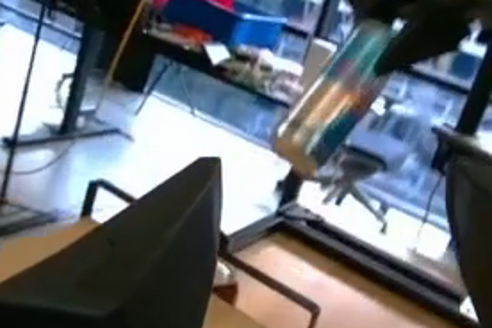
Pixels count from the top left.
The longest visible dimension of the can at (x=332, y=107) is 14.6 cm.
The can at (x=332, y=107) is roughly 4.9 cm across.
The distance from the camera to the can at (x=332, y=107) comes out to 47.6 cm.
